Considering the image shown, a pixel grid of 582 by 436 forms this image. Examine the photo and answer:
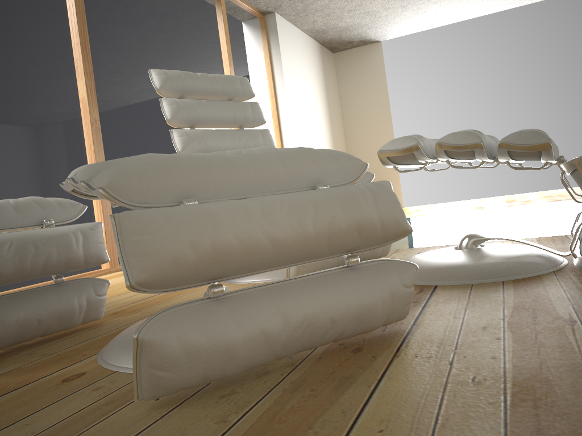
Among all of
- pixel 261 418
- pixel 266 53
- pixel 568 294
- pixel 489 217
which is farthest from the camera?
pixel 266 53

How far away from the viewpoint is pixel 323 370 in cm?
83

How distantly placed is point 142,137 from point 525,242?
108 inches

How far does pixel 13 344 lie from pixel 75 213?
1.30ft

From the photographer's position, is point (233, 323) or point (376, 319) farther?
point (376, 319)

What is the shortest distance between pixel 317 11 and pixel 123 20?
291 centimetres

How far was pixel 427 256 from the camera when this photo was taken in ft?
5.24

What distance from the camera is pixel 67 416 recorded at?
774 millimetres

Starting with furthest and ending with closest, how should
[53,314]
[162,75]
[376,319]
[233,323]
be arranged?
1. [162,75]
2. [53,314]
3. [376,319]
4. [233,323]

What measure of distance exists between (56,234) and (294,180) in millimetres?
720

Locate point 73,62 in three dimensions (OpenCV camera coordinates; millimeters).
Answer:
(-1316, -851, 3042)

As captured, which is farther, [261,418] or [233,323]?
[233,323]

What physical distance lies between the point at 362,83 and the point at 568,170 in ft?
21.2

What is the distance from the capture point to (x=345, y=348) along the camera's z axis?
0.93 meters

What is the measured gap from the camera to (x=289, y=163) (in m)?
1.00

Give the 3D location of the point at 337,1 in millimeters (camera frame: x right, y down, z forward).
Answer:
(524, -2252, 5625)

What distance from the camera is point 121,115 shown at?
3375 mm

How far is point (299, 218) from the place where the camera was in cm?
86

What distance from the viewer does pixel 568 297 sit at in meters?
1.08

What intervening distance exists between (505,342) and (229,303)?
0.47 metres

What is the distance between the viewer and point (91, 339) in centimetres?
130

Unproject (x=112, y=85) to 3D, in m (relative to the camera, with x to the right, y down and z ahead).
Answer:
(-1.18, -0.78, 3.33)

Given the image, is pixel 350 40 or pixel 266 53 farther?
pixel 350 40
